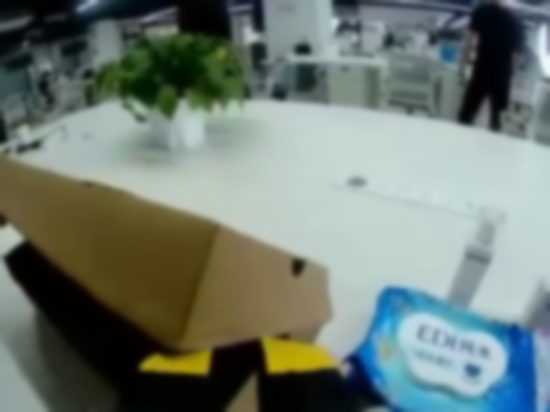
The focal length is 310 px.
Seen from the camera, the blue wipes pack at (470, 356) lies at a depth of 20cm.
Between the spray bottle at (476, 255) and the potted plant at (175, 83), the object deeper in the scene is the potted plant.
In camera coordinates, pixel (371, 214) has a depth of 45cm.
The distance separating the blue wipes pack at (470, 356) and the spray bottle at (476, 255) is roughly 9cm.
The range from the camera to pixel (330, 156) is 66cm.
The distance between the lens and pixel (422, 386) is 18cm.
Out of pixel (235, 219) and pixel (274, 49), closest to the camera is pixel (235, 219).
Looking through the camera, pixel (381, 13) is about 522cm away.
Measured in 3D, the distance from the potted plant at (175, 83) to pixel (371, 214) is 49cm.
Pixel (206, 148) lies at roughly 74cm from the camera.
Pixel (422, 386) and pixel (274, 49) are 573cm apart.
